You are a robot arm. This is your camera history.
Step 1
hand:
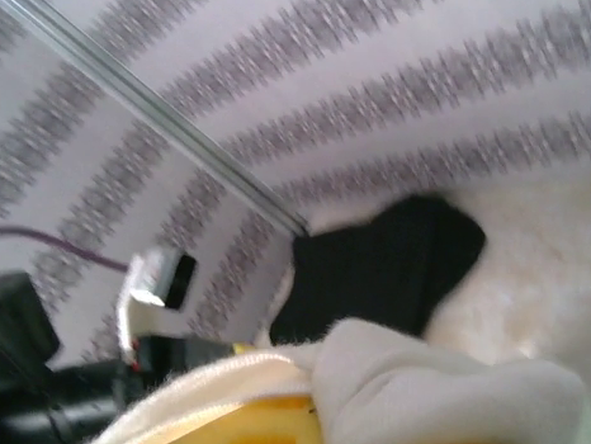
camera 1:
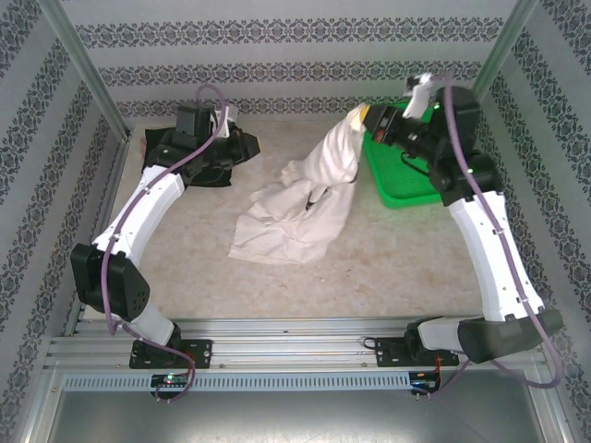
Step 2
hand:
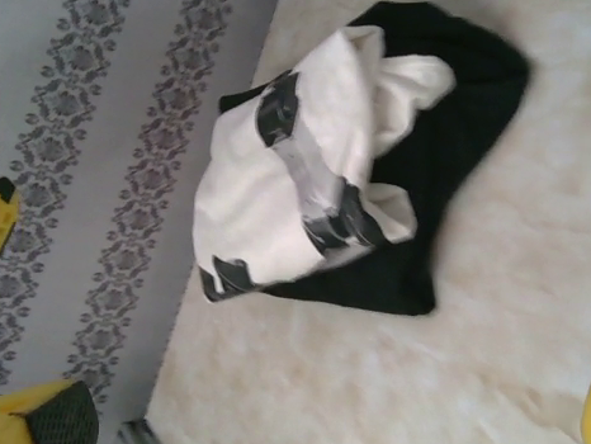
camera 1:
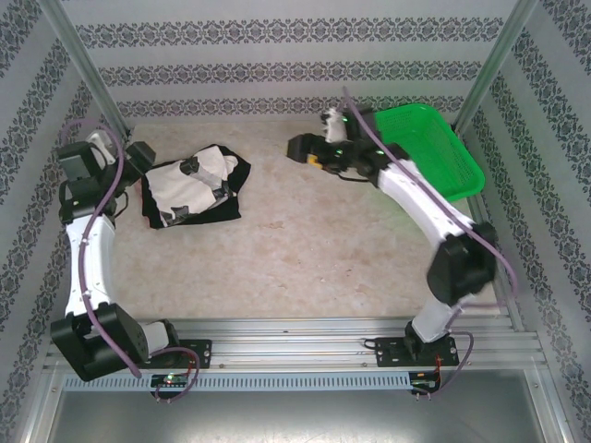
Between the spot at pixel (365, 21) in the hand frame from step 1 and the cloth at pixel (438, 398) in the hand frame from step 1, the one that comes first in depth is the cloth at pixel (438, 398) in the hand frame from step 1.
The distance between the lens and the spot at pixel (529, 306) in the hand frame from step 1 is 55.8 cm.
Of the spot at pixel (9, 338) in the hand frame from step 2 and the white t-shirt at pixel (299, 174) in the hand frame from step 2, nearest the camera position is the white t-shirt at pixel (299, 174) in the hand frame from step 2.
